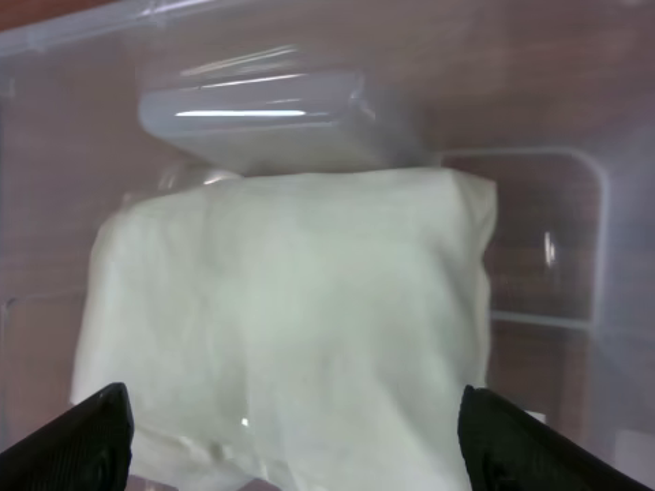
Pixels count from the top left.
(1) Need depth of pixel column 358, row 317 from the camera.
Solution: 6.1 inches
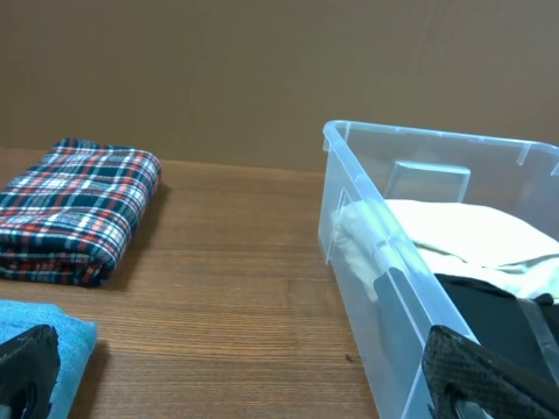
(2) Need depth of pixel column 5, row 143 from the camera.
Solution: 21.7 inches
